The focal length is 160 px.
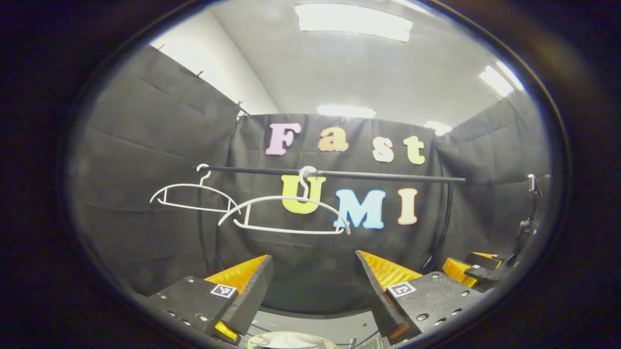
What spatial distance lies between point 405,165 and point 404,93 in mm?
2158

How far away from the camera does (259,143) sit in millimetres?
1346

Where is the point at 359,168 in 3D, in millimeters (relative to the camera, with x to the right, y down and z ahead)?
(370, -52, 1159)

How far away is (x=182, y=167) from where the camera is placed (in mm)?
826

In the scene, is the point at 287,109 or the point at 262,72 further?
the point at 287,109

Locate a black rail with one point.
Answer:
(342, 174)

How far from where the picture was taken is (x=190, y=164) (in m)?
0.896

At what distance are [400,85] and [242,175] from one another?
2929 mm

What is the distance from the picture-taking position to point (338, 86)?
2501 mm

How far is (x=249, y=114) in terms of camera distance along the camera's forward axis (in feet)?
4.855

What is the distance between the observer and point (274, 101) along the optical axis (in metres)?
3.185

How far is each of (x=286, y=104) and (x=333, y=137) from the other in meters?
2.611

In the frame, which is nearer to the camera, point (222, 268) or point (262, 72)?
point (222, 268)

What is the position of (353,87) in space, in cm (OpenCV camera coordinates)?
(78.2, -184.1, 242.8)

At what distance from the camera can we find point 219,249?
3.400 ft

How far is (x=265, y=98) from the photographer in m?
2.695

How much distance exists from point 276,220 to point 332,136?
873 mm

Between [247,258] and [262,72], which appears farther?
[262,72]
